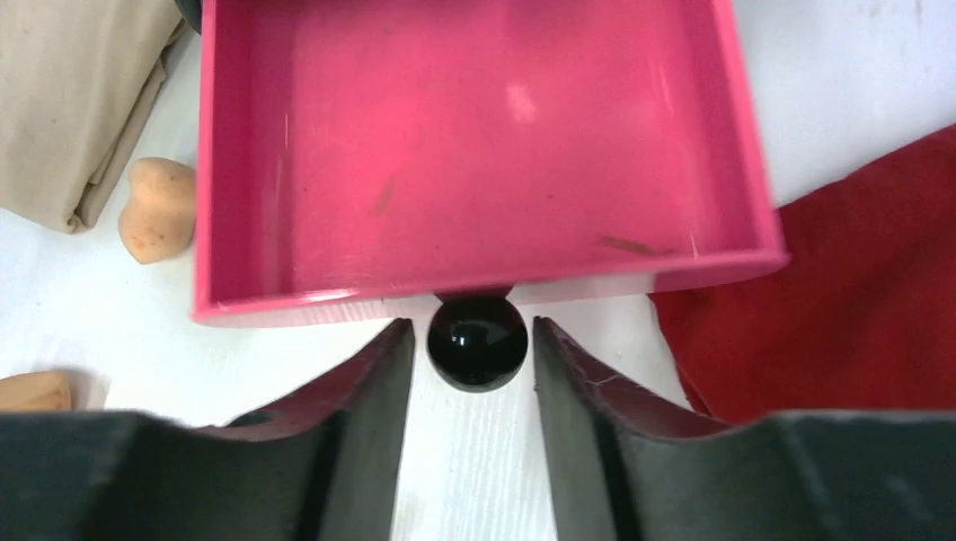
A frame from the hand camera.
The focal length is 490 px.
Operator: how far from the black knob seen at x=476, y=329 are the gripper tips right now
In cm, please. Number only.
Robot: 2.1
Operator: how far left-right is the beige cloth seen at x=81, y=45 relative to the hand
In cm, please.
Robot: left by 22.6
